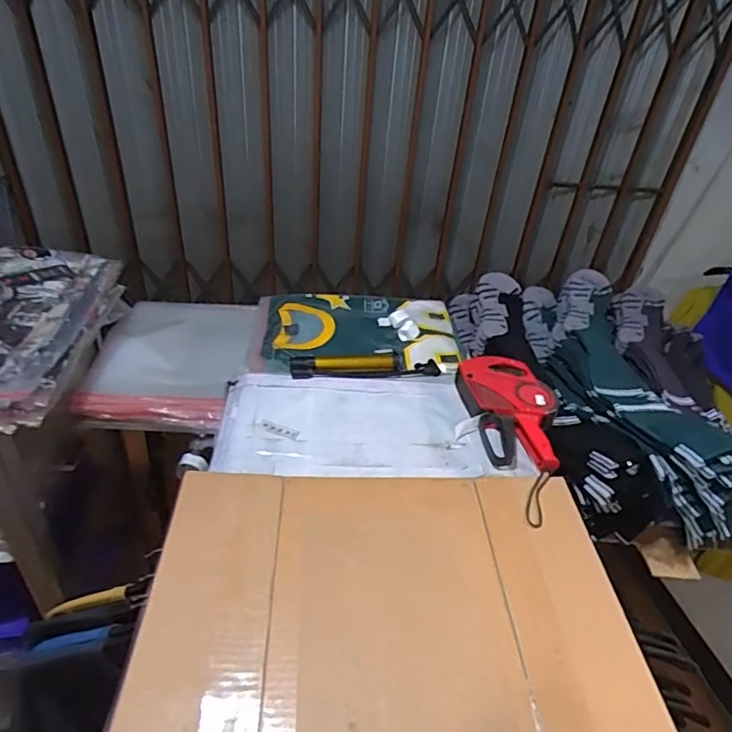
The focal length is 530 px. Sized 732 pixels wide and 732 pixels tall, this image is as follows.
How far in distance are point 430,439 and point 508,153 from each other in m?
1.52

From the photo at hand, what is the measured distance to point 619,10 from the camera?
1.68 meters

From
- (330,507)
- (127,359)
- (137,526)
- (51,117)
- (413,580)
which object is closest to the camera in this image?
(413,580)

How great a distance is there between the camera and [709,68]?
1759 millimetres

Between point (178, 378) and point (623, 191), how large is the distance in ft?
5.82

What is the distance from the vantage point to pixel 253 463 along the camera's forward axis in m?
0.73

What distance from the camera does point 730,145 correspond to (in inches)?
67.58

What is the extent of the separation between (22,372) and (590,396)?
2.820 ft

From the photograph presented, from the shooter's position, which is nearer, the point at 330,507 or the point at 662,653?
the point at 330,507

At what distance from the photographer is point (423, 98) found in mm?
1837

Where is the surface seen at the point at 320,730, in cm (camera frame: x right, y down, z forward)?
(-4.1, 32.8, 48.0)

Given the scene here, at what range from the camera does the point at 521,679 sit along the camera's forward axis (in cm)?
52.3

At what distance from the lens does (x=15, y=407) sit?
2.184 feet

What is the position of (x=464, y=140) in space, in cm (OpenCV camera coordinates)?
(35.3, -81.1, 192.0)

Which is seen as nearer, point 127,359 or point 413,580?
point 413,580

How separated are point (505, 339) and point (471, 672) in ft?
2.01

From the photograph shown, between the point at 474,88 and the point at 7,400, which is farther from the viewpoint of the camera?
the point at 474,88

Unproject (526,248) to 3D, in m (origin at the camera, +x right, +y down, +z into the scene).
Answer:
(0.640, -0.470, 2.135)

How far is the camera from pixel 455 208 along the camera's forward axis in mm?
2049

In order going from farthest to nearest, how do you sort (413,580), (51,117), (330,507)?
1. (51,117)
2. (330,507)
3. (413,580)

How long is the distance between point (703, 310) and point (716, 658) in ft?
3.09

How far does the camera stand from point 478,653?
0.54m

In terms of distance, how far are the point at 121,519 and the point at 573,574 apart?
1.00m
